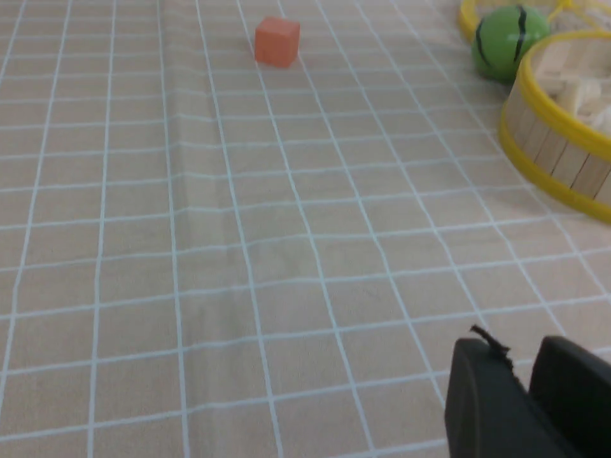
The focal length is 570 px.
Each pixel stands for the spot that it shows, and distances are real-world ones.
- straight-line distance pixel (110, 151) to pixel (226, 398): 24.5 cm.
- pixel (557, 126) depth from viewpoint: 44.6 cm.
- lens-to-pixel (534, 427) distance: 8.7 cm.
- lens-to-pixel (112, 353) distance: 33.2 cm.
- pixel (110, 151) camera distance: 46.6 cm.
- camera depth of pixel (226, 398): 31.8 cm.
- estimated depth of pixel (86, 127): 48.7 cm.
